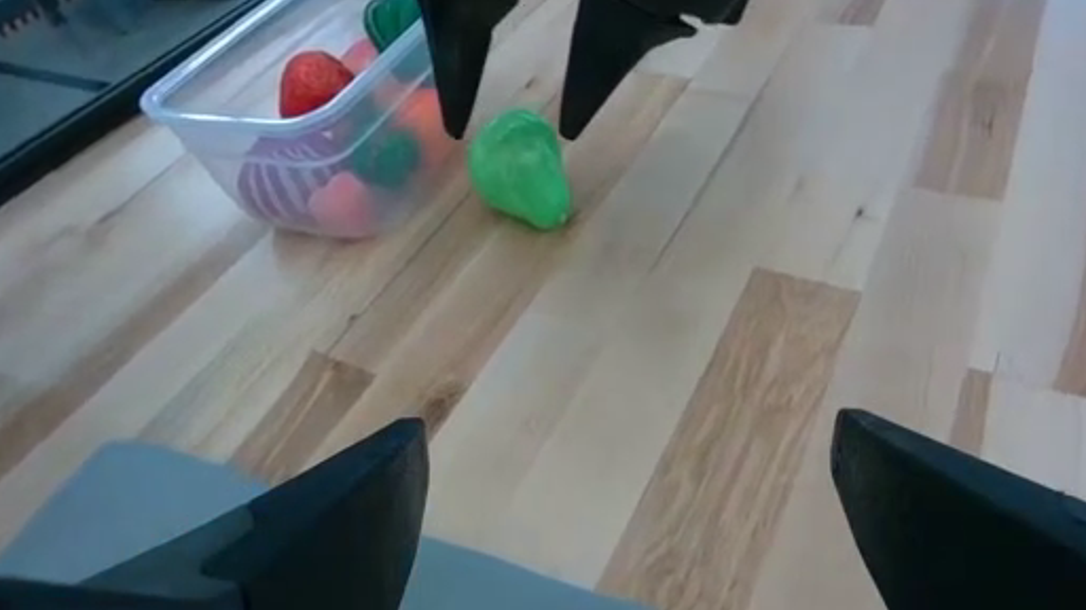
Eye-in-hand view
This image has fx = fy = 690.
In an unmirrored copy of the camera image, which side of the red toy strawberry at (314, 77) would the bright green toy fruit at (517, 168) appear on: right or left? Right
If a bug swapped left and right in a detector, which object would it wrongly call the left one, the bright green toy fruit at (517, 168) or the red toy strawberry at (314, 77)? The bright green toy fruit
